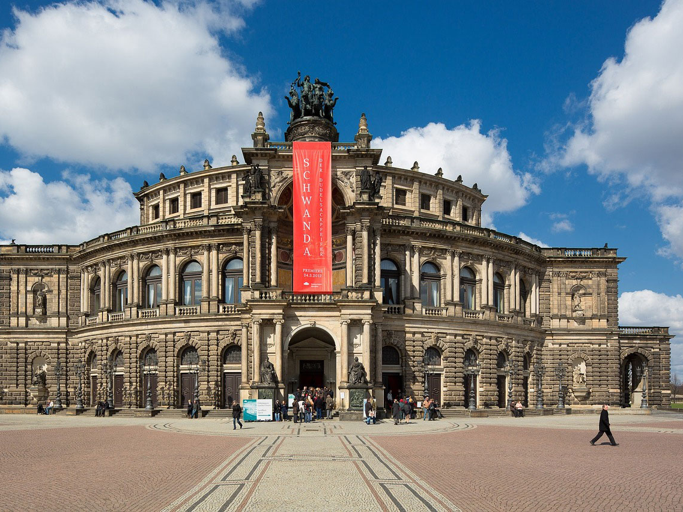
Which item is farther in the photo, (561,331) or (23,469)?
(561,331)

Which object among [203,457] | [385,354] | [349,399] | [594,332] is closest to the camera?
[203,457]

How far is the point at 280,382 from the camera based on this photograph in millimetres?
47224

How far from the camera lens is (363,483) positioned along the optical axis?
17660 mm

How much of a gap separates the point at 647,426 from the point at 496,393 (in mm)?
18538

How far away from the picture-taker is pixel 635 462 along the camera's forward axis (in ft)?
74.4

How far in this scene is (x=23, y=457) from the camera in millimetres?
23641

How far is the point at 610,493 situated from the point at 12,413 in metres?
56.2

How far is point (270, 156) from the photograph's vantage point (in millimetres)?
51259

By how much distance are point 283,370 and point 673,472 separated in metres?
31.0

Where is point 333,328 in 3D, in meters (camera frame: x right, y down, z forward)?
(-0.57, 5.24, 48.63)

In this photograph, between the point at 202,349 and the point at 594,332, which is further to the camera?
the point at 594,332

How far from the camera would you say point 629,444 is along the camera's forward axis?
28834 mm

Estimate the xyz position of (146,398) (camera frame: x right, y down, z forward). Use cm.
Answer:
(-1701, 1244, 5802)

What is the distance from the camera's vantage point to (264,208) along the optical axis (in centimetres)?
5028

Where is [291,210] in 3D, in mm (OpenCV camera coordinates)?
(-4074, -3678, 54449)

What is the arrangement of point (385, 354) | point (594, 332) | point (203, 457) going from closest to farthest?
point (203, 457) < point (385, 354) < point (594, 332)

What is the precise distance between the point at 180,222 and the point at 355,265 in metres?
18.4

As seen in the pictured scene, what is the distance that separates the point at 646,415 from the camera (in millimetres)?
55016

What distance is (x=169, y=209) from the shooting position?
66.7 metres

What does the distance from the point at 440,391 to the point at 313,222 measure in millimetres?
18272

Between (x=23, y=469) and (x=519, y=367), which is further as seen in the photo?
(x=519, y=367)

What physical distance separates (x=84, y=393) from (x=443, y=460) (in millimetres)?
49292
